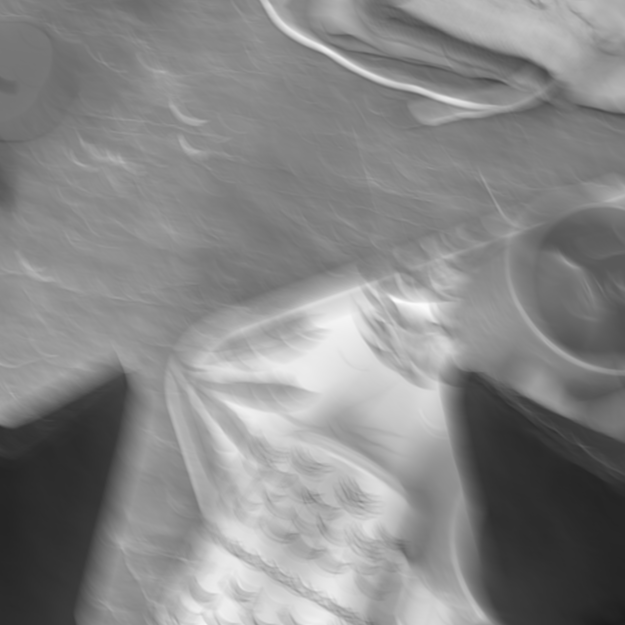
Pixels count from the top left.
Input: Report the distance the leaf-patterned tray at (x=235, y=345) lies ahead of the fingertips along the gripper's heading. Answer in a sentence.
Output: It's 12.1 centimetres.
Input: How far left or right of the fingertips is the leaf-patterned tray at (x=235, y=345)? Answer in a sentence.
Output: That's 3.5 centimetres left.
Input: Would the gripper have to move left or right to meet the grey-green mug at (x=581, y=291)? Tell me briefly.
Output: My answer: right.
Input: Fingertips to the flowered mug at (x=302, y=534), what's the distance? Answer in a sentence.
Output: It's 11.4 centimetres.
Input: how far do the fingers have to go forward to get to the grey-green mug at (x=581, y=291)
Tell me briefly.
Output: Close to 15.0 centimetres.
